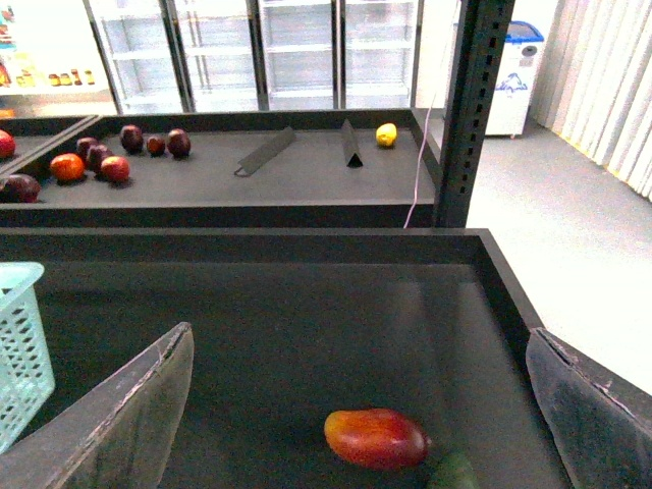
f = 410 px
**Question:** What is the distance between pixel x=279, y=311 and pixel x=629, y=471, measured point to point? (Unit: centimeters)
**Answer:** 66.0cm.

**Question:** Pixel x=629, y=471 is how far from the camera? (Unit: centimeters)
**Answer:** 7.0cm.

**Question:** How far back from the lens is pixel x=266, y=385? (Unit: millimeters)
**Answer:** 575mm.

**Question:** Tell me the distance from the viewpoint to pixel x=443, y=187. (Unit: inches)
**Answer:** 31.2in.

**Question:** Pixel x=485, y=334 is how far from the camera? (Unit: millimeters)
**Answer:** 653mm.

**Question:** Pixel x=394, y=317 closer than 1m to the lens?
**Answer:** Yes.

